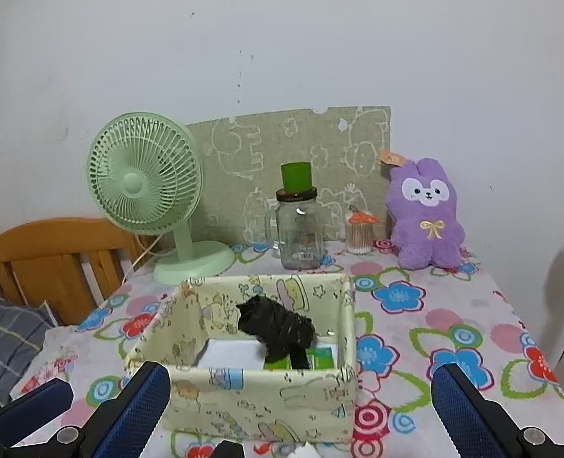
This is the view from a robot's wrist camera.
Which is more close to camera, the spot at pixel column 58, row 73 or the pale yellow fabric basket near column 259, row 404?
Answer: the pale yellow fabric basket near column 259, row 404
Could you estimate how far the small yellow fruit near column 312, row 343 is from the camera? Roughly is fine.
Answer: not in frame
